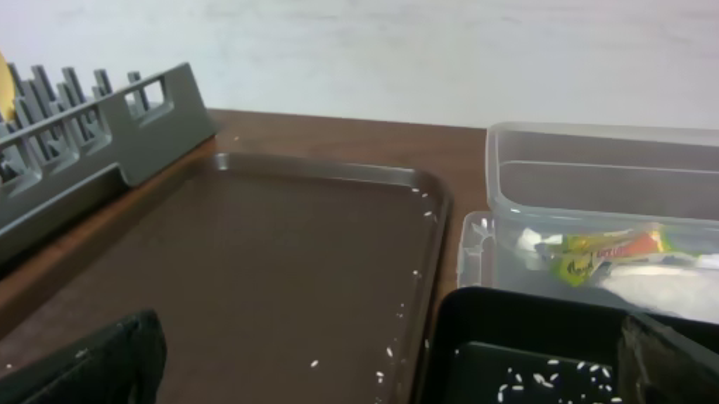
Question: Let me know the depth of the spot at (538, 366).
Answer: I'd estimate 283 millimetres.

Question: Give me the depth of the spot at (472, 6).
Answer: Close to 523 millimetres.

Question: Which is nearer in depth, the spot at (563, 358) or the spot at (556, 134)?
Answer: The spot at (563, 358), it seems.

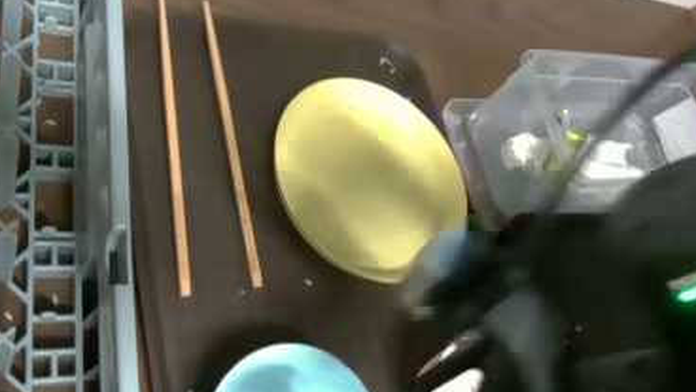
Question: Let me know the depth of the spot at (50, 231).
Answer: I'd estimate 369 millimetres.

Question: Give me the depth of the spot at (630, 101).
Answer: Close to 721 millimetres.

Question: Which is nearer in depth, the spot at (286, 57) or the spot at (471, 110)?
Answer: The spot at (286, 57), it seems.

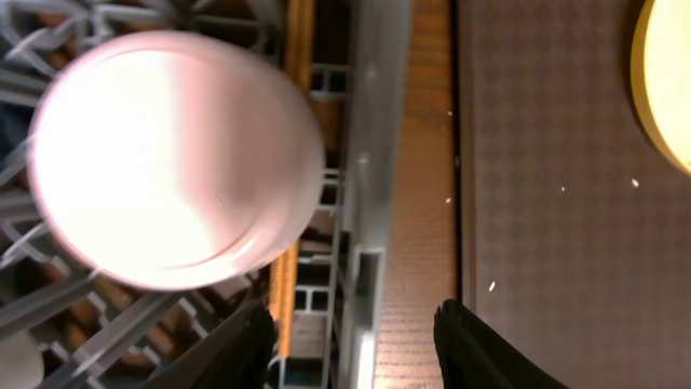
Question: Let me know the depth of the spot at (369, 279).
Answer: I'd estimate 146 millimetres.

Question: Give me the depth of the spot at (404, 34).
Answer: Close to 128 millimetres.

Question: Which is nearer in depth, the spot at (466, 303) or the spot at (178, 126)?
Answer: The spot at (178, 126), it seems.

